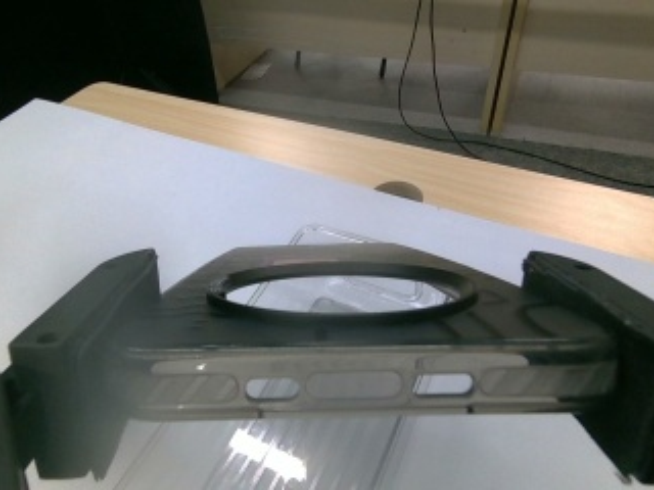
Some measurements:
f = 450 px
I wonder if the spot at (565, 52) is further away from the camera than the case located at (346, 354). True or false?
True
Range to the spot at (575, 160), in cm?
About 147.7 centimetres.
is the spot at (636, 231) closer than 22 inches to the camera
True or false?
True
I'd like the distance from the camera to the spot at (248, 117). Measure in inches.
Looks like 22.0 inches.
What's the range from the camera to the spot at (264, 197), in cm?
Roughly 41.5 centimetres from the viewpoint.
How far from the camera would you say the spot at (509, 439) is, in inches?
I'd estimate 10.0 inches.
